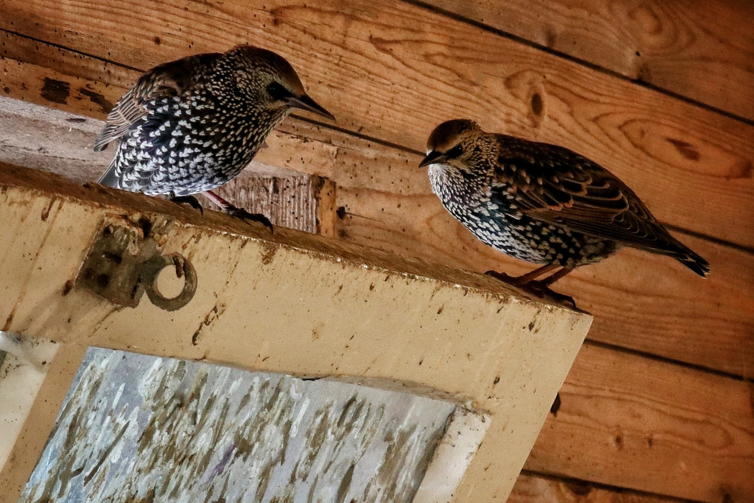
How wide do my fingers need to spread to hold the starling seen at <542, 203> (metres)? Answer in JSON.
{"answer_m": 0.088}

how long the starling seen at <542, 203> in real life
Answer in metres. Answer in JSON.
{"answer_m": 0.190}

